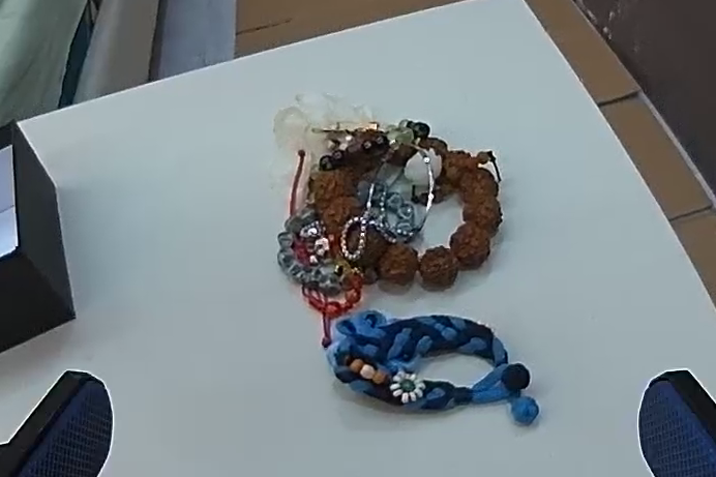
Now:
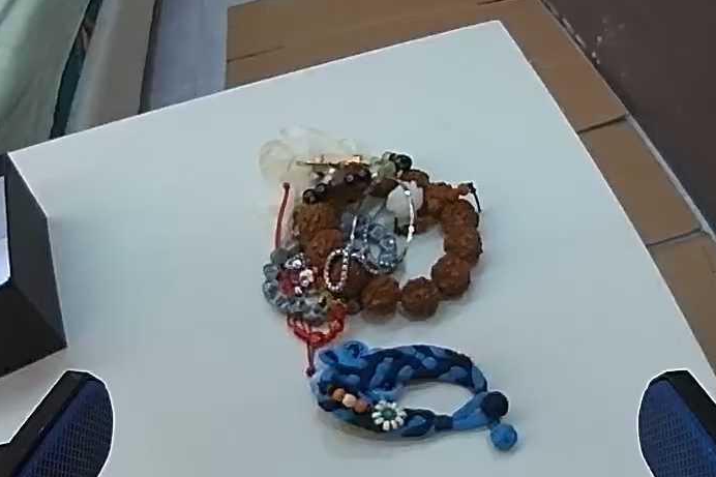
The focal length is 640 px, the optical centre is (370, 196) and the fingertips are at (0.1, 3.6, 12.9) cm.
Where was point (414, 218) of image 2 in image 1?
[433, 186]
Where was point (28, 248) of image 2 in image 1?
[36, 218]
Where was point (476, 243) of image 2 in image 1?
[496, 212]
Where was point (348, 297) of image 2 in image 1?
[365, 266]
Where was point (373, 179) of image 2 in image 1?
[390, 146]
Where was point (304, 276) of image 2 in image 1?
[320, 245]
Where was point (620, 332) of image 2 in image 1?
[641, 306]
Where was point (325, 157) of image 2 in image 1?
[341, 124]
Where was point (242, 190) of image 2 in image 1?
[255, 159]
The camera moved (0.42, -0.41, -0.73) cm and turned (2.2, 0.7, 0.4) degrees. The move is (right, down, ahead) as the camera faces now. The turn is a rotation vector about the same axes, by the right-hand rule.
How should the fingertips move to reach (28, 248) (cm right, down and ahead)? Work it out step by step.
Same point in image 1: (36, 218)
Lens distortion: too large to triangulate
Estimated depth ~ 31.6 cm
Right of the camera ~ -18.9 cm
Down from the camera ~ 2.9 cm
From the fingertips = (right, down, depth) - fingertips = (-18.9, 2.9, 31.6) - (0.1, 3.6, 12.9) = (-19.0, -0.7, 18.7) cm
Is that point where the fingertips would close? no
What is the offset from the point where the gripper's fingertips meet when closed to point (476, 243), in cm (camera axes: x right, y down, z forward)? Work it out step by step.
Same point in image 1: (496, 212)
Lens distortion: small
With the camera's turn undone = (496, 212) rotated by (-2.2, -0.7, -0.4) degrees = (488, 236)
Parallax in x = 488 - 476 = 12 px
Pixels from centre = 488 - 370 = 118 px
Depth = (focal length * move right - pixels from centre * move ahead) / parallax = (640 * 0.42 - 118 * (-0.73)) / 12 = (268.8 - (-86.14)) / 12 = 354.94 / 12 = 29.6 cm
Right of the camera = (x - centre x) * depth / focal length = (476 - 370) * 29.6 / 640 = 4.9 cm
Down from the camera = (y - centre y) * depth / focal length = (243 - 196) * 29.6 / 640 = 2.2 cm
From the fingertips = (right, down, depth) - fingertips = (4.9, 2.2, 29.6) - (0.1, 3.6, 12.9) = (4.8, -1.4, 16.7) cm
Is that point where the fingertips would close? no
